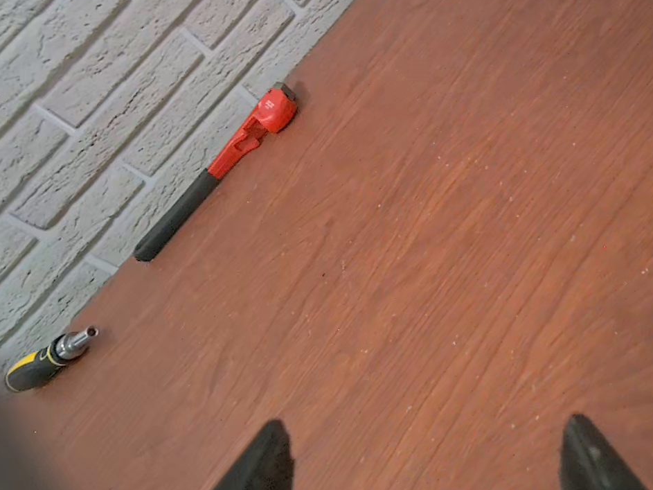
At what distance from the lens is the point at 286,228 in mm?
387

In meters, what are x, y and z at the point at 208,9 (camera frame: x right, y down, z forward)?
(-0.138, -0.268, 0.573)

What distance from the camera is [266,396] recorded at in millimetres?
305

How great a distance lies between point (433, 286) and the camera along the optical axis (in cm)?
24.9

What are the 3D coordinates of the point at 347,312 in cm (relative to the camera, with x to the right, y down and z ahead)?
(1.5, 3.6, 28.8)

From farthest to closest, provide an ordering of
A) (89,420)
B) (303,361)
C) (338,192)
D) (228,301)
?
1. (89,420)
2. (228,301)
3. (338,192)
4. (303,361)

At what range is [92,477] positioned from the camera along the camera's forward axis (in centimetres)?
39.7

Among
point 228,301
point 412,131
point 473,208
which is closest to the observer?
point 473,208

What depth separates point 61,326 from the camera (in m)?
0.692

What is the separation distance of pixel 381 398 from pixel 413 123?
0.185m

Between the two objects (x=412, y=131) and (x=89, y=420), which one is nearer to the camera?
(x=412, y=131)

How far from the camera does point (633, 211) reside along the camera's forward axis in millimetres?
185

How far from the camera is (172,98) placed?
605mm

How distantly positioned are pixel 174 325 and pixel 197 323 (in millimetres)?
35

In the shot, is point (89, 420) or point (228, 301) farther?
point (89, 420)

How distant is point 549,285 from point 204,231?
358 mm

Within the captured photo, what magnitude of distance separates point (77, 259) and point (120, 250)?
4.5cm

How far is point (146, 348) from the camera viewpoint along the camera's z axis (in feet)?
1.456

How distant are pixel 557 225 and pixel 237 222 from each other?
0.304 m

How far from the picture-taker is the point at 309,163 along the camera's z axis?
0.414 meters

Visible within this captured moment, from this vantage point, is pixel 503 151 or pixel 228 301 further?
pixel 228 301

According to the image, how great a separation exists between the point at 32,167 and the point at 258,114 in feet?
0.901

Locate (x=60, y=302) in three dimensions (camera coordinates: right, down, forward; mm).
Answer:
(-316, 58, 675)
